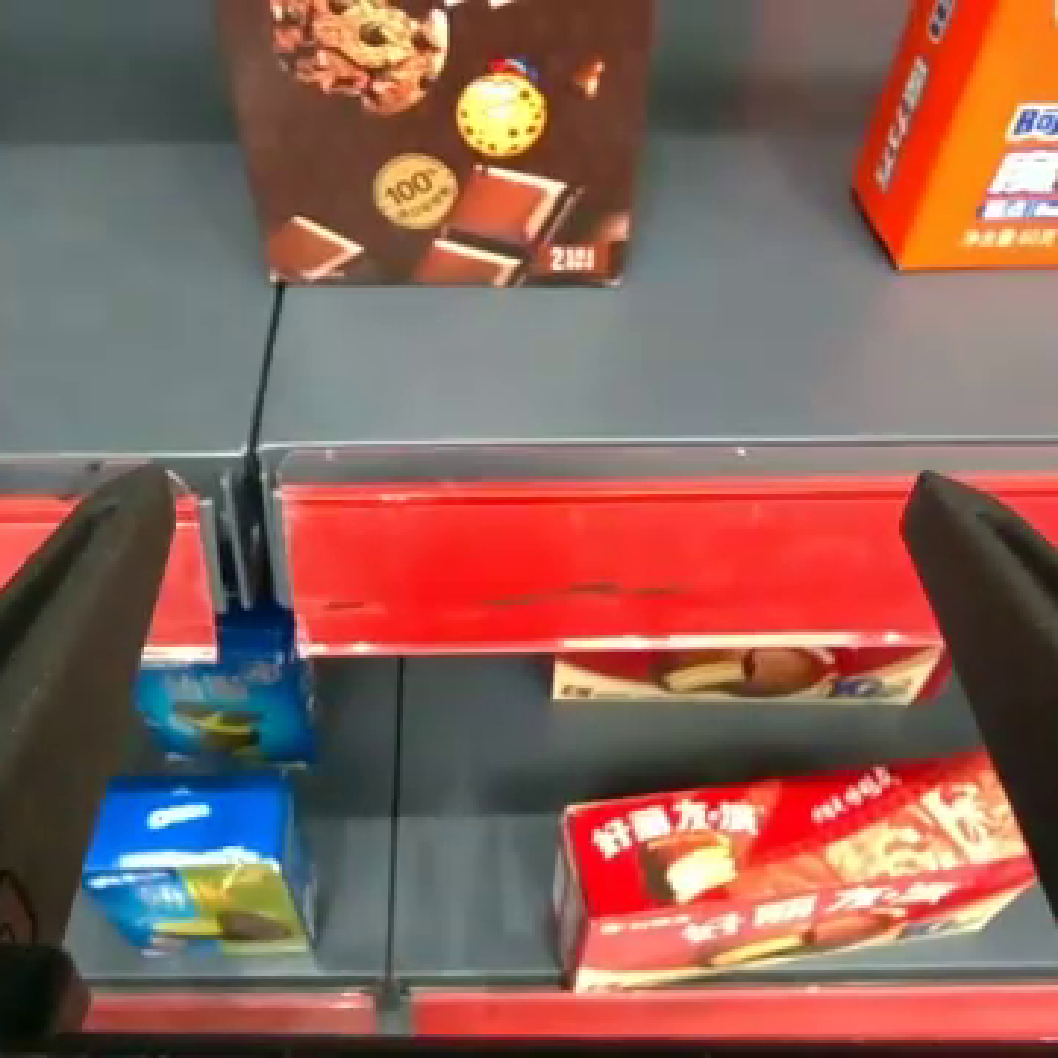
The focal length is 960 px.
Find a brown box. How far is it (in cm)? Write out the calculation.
Pixel: (439, 113)
Opposite edges: (242, 144), (639, 144)
Apparent span = 639 − 242 = 397 px
Physical span ≈ 9.0 cm
Distance = focal length × physical span / apparent span = 960 × 9.0 / 397 = 21.8 cm
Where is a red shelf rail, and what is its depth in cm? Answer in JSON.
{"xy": [504, 568], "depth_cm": 21.1}
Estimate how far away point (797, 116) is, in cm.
29.8
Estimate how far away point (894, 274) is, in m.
0.25
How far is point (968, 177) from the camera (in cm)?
22.6
